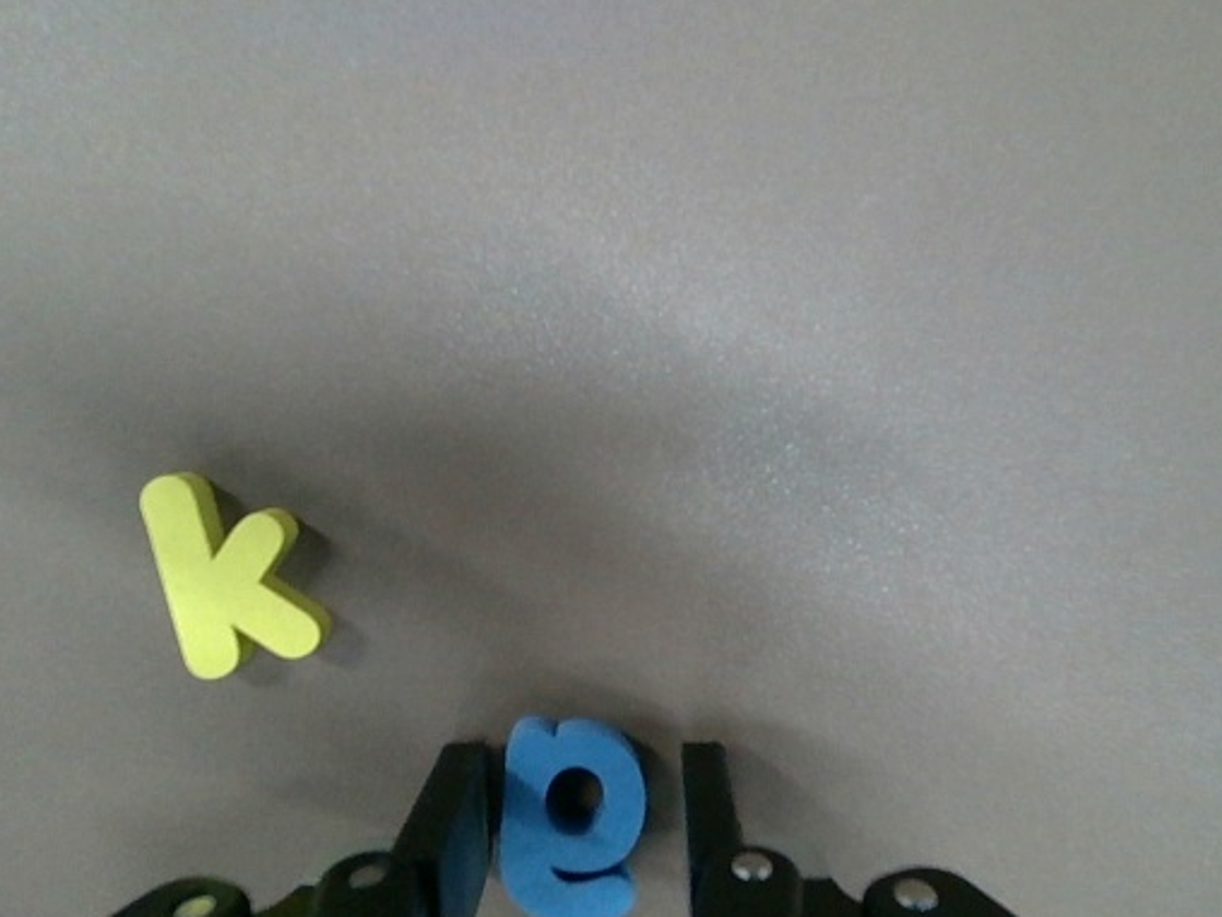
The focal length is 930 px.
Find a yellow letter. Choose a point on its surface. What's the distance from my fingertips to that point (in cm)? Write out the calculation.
Where the fingertips would meet: at (583, 790), depth ≈ 16.4 cm
Yellow letter: at (224, 593), depth ≈ 14.8 cm
Forward = object depth − fingertip depth = 14.8 − 16.4 = -1.6 cm
Right of the fingertips ≈ -5.6 cm
Down from the fingertips ≈ -3.7 cm
Total distance = √(forward² + right² + down²) = √((-1.6)² + (-5.6)² + (-3.7)²) = 6.9 cm
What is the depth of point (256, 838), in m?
0.16
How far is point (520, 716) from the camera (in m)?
0.16
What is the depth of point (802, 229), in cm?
15.8
